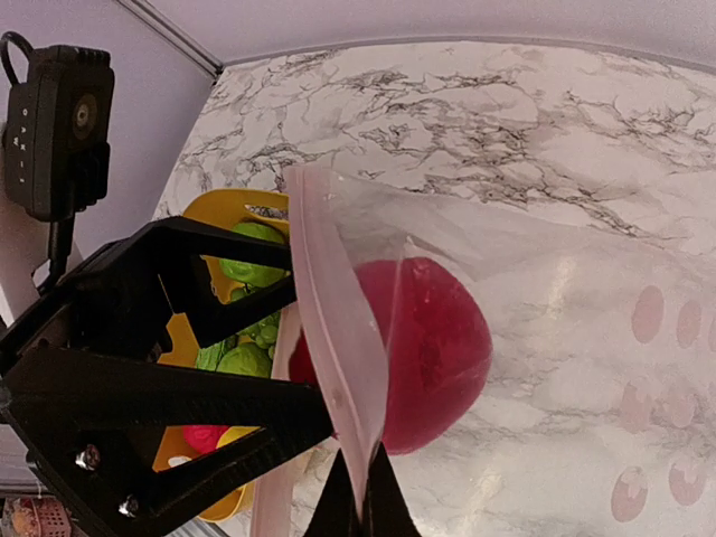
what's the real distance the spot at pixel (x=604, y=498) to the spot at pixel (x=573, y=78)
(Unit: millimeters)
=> 419 mm.
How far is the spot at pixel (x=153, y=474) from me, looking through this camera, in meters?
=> 0.093 m.
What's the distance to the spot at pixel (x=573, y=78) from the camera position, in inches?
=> 13.6 in.
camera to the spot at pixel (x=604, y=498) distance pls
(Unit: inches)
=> 9.2 in.
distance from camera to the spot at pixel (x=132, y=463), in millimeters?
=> 87 mm.
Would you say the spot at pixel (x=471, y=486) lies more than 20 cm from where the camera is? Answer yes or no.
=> Yes.
